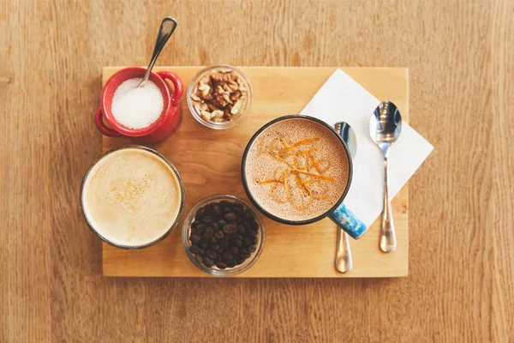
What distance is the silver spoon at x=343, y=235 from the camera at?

Approx. 56 cm.

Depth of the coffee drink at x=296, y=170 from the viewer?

Approx. 52 cm.

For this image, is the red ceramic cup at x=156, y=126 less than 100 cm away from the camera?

Yes.

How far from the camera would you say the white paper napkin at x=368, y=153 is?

Approx. 56 cm.

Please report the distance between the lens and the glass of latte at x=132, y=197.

Approx. 52 cm.

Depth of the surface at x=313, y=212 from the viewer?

Approx. 52 cm.

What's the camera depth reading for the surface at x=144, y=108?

Approx. 52 cm.

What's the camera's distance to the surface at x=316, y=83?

Approx. 57 cm.

